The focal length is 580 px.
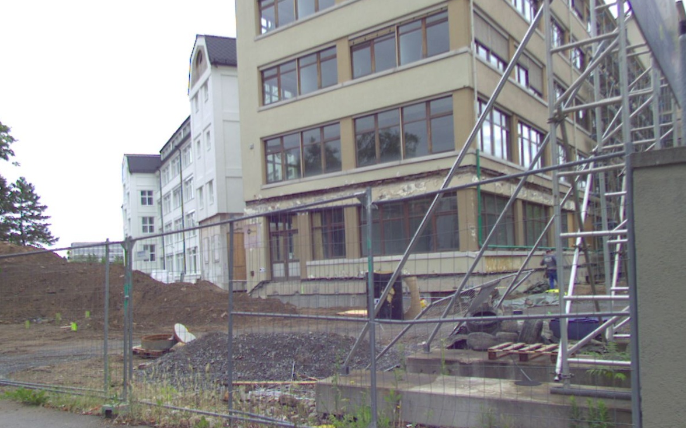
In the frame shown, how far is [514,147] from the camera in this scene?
30401mm

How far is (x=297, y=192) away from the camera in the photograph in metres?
30.3

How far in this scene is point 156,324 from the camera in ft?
62.6

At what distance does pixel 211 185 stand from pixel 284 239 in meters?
16.4

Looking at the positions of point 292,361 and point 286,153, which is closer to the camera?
point 292,361

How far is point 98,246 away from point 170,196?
7105 cm

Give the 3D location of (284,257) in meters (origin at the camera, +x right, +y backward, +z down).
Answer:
(-3.17, -31.00, 2.26)

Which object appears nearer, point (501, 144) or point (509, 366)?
point (509, 366)

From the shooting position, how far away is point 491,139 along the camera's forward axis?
2824 centimetres

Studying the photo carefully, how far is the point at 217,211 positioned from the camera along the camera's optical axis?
142 feet

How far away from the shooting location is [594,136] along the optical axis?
42806 millimetres

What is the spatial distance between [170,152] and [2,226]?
2515 centimetres

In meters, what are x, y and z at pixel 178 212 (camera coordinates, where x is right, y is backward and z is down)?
(-20.67, -71.59, -0.18)

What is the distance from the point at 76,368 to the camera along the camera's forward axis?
10009 mm

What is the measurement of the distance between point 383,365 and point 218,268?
121 feet

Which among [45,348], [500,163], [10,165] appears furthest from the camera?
[500,163]

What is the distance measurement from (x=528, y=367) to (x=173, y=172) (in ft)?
240

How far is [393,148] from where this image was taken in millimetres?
37865

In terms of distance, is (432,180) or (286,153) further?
(286,153)

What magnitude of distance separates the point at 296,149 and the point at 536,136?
1379cm

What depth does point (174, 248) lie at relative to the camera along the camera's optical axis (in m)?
73.8

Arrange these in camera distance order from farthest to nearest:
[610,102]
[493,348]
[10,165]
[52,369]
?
[10,165] > [52,369] > [493,348] > [610,102]

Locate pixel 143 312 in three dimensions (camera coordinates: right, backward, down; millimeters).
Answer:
(-7311, -20584, 3509)
